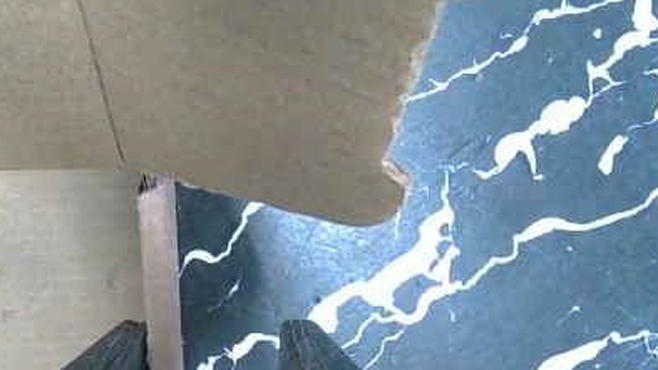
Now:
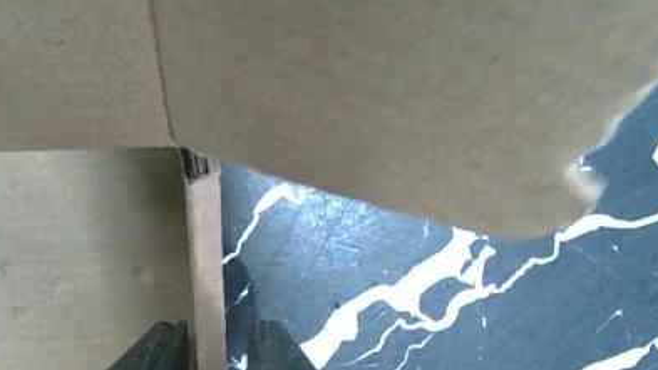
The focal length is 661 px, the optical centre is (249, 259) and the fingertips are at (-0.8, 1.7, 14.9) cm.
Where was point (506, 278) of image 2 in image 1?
[470, 276]
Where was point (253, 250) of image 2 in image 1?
[242, 250]
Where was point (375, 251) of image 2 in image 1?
[351, 251]
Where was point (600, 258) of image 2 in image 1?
[556, 258]
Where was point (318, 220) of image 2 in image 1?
[299, 223]
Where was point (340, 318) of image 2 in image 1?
[321, 312]
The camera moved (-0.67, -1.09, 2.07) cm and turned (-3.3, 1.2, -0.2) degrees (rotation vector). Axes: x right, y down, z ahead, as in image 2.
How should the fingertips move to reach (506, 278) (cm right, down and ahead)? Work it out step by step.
In image 1: (470, 276)
Lens distortion: small
Without the rotation = (470, 276) rotated by (3.3, -1.2, 0.2) degrees = (455, 239)
Shift in x = 455 - 506 = -51 px
Pixels from centre = 455 - 249 = 206 px
Depth = (focal length * move right - pixels from centre * move ahead) / shift = (661 * (-0.67) - 206 * 2.07) / (-51) = (-442.87 - 426.42) / (-51) = -869.29 / (-51) = 17.0 cm
Right of the camera = (x - centre x) * depth / focal length = (506 - 249) * 17.0 / 661 = 6.6 cm
Down from the camera = (y - centre y) * depth / focal length = (278 - 259) * 17.0 / 661 = 0.5 cm
From the fingertips = (right, down, depth) - fingertips = (6.6, 0.5, 17.0) - (-0.8, 1.7, 14.9) = (7.4, -1.2, 2.1) cm
Is that point where the fingertips would close? no
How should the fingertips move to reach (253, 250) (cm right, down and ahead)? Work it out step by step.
In image 1: (242, 250)
Lens distortion: small
Without the rotation = (242, 250) rotated by (3.3, -1.2, 0.2) degrees = (228, 212)
Shift in y = 212 - 250 = -38 px
Pixels from centre = 212 - 259 = -47 px
Depth = (focal length * move down - pixels from centre * move ahead) / shift = (661 * (-1.09) - (-47) * 2.07) / (-38) = (-720.49 - (-97.29)) / (-38) = -623.2 / (-38) = 16.4 cm
Right of the camera = (x - centre x) * depth / focal length = (253 - 249) * 16.4 / 661 = 0.1 cm
Down from the camera = (y - centre y) * depth / focal length = (250 - 259) * 16.4 / 661 = -0.2 cm
From the fingertips = (right, down, depth) - fingertips = (0.1, -0.2, 16.4) - (-0.8, 1.7, 14.9) = (0.9, -1.9, 1.5) cm
Is that point where the fingertips would close? no
